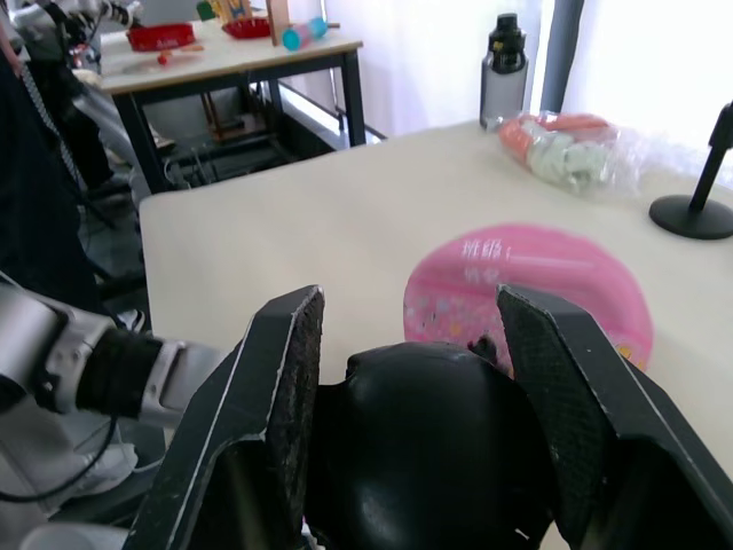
How far back from the lens is the black T-handle at (x=430, y=435) (centimeters)?
Answer:
The camera is 7.1 cm from the black T-handle at (x=430, y=435).
Estimate the distance from the camera to the point at (x=544, y=232). Give it in centimeters.
Answer:
The point at (x=544, y=232) sits about 31.9 cm away.
Compare the depth of the point at (x=123, y=93) and the point at (x=665, y=233); which is closer to the camera?
Answer:
That would be the point at (x=665, y=233).
farther from camera: the point at (x=576, y=97) or the point at (x=171, y=415)?
Answer:
That's the point at (x=576, y=97).
Estimate depth: the point at (x=99, y=362). Give it in centimeters.
Answer:
30.0 cm from the camera.
what depth is the point at (x=170, y=380) at
Give it in centimeters.
Answer:
It's about 30.6 cm away.
Calculate the distance from the point at (x=665, y=233) to the black T-handle at (x=430, y=435). Give it in centimeters.
Answer:
Somewhere around 62.5 cm.
